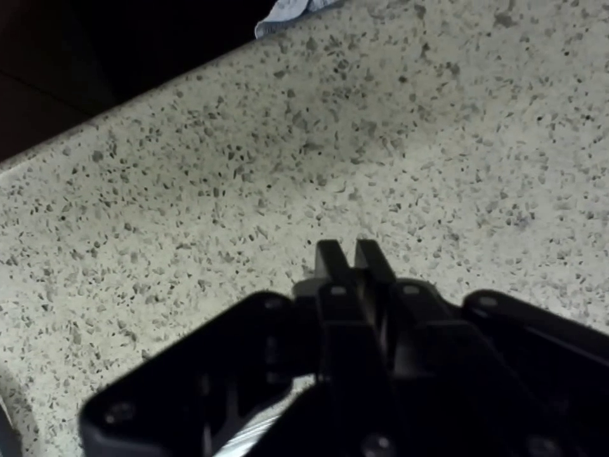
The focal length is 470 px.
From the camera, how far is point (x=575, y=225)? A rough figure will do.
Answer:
Roughly 25 centimeters.
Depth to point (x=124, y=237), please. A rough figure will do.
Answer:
Roughly 24 centimeters from the viewpoint.
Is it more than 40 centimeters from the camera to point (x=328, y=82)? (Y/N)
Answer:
N
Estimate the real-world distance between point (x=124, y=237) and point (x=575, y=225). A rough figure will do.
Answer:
Approximately 23 centimeters.
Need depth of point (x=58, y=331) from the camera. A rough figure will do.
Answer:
Somewhere near 24 centimeters.
